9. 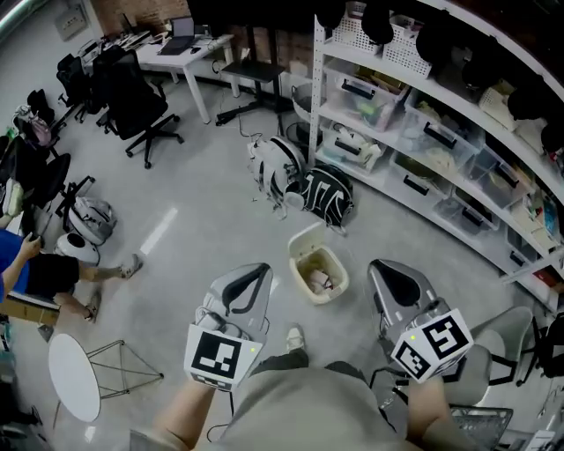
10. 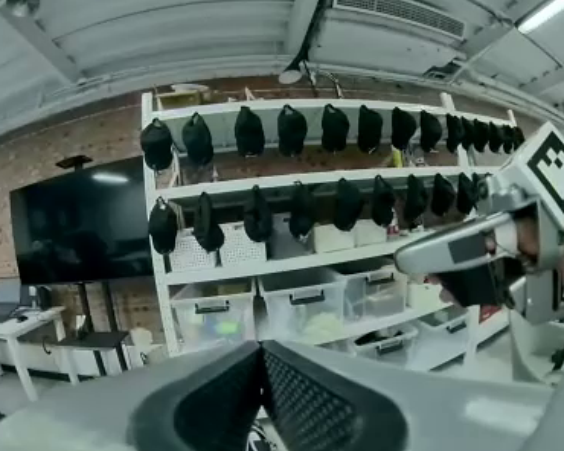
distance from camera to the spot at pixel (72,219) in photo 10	1.077m
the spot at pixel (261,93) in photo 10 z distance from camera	1.747m
